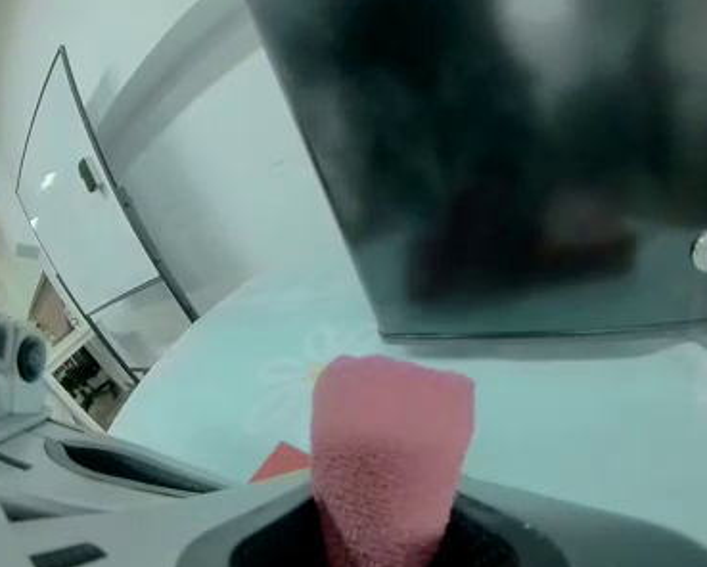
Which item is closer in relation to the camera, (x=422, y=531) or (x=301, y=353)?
(x=422, y=531)

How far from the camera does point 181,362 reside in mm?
400

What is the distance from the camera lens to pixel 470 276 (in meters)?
0.154

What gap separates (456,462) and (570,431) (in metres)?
0.109

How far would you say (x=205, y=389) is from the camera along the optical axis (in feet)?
0.985

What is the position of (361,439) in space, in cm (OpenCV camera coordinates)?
(0.1, 3.8, 6.4)

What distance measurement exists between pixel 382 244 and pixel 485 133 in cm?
8.1

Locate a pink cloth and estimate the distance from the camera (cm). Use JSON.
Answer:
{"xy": [386, 435], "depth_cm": 6.4}

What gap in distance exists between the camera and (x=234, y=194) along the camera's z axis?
95.2 cm

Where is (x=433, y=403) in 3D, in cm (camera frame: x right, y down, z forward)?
(2.1, 3.1, 6.8)

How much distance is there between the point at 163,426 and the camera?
0.877 ft

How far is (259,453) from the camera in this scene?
18.8 cm

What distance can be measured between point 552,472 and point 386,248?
0.497 feet

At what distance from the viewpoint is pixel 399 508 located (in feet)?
0.184

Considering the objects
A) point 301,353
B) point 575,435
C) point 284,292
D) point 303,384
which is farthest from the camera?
point 284,292

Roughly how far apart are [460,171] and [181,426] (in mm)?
329

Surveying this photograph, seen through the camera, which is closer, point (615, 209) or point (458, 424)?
point (458, 424)

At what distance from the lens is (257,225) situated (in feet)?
3.196
